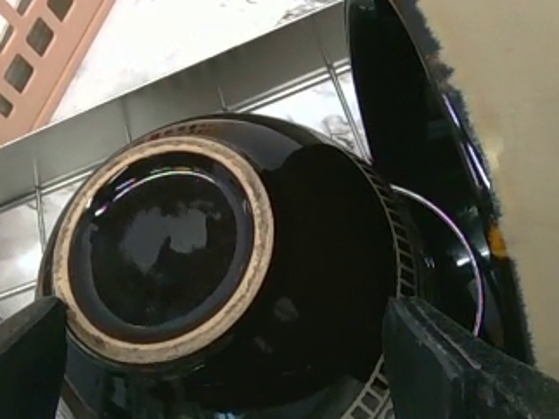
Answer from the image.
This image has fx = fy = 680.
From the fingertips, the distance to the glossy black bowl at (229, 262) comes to 1.6 centimeters.
